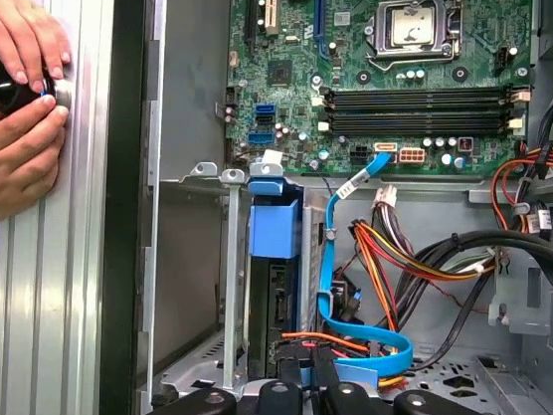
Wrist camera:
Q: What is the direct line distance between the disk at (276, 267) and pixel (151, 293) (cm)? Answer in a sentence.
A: A straight line from the disk at (276, 267) to pixel (151, 293) would be 6.7 cm long.
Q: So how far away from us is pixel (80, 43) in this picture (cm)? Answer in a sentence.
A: The distance between the lens and pixel (80, 43) is 42.0 cm.
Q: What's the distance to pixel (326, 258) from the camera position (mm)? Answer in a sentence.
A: Pixel (326, 258) has a depth from the camera of 274 mm.
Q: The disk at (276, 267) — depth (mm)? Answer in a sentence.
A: Measured from the camera, the disk at (276, 267) is 205 mm away.
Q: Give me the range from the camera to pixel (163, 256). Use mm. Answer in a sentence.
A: The depth of pixel (163, 256) is 256 mm.
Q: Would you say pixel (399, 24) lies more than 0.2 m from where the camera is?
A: Yep
